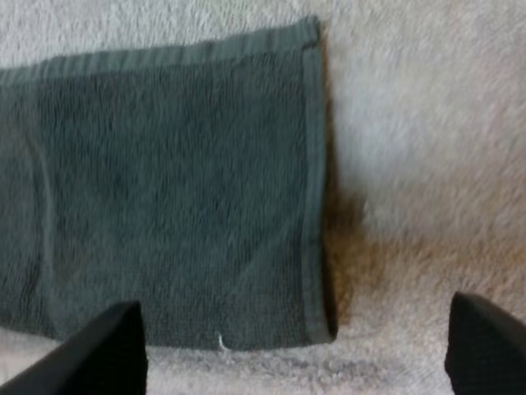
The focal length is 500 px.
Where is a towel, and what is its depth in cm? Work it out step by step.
Location: (163, 169)
Edges: (154, 49), (168, 345)
Span in pixels = sqrt((168 - 154)^2 + (345 - 49)^2) = 296 px
Actual span ≈ 14.8 cm
Depth = focal length * actual span / span in pixels = 500 * 14.8 / 296 = 25.0 cm
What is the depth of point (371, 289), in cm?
22.0
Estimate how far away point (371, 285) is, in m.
0.220
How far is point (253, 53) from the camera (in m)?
0.230
